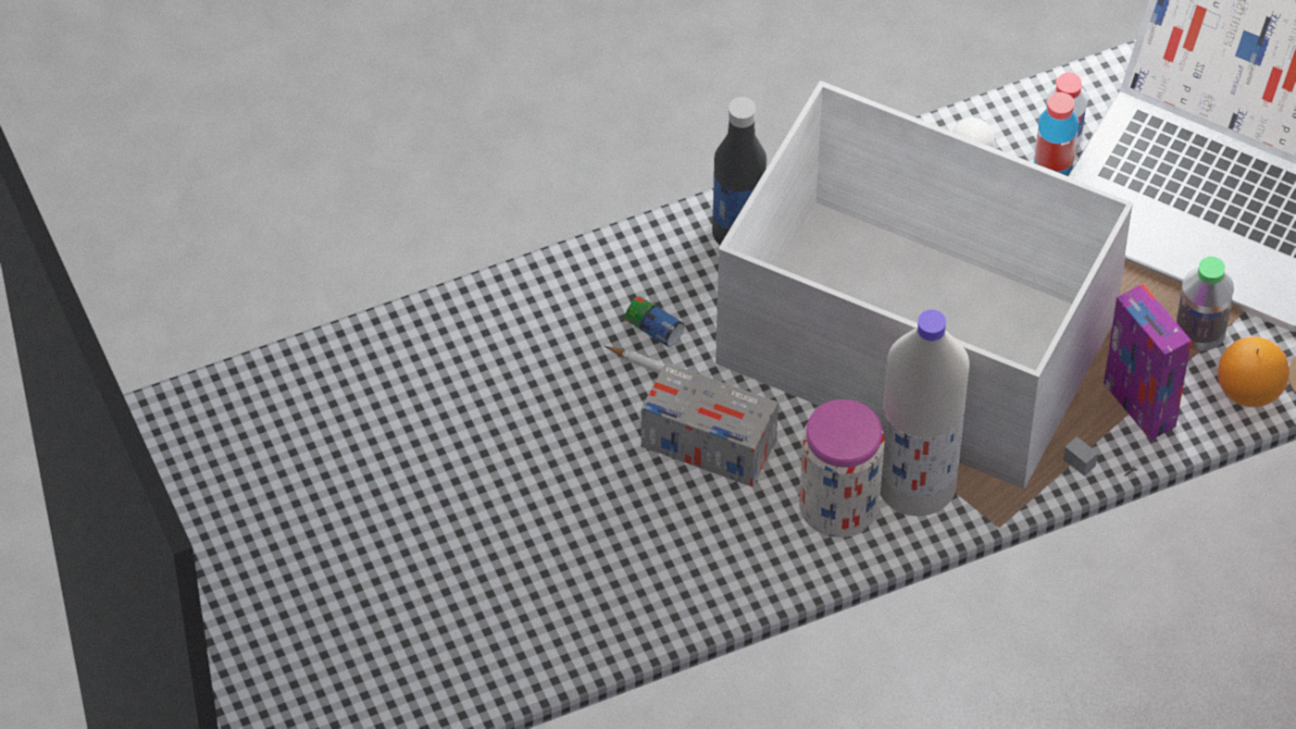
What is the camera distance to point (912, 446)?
5000 mm

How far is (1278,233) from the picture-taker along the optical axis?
5.319 metres

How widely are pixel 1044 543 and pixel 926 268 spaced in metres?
1.004

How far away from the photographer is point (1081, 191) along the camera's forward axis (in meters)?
5.102

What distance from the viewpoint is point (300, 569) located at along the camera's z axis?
5.068 m

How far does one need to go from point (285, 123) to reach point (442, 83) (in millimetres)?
233

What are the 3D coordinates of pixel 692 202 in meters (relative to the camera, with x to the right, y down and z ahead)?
(0.052, -0.188, 5.357)

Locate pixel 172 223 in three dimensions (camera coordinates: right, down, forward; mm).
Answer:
(-669, -199, 6514)

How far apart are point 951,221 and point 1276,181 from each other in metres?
0.399

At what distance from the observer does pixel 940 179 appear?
5.206m

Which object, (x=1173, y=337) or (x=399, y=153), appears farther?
(x=399, y=153)

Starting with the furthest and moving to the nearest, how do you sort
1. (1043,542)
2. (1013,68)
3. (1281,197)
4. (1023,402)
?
(1013,68) → (1043,542) → (1281,197) → (1023,402)

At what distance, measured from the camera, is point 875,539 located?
5094mm

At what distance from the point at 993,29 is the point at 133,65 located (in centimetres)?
124.5

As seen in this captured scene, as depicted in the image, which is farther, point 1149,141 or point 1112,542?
point 1112,542

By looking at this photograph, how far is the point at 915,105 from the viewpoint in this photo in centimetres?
664.0

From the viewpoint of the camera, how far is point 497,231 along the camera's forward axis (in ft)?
21.353

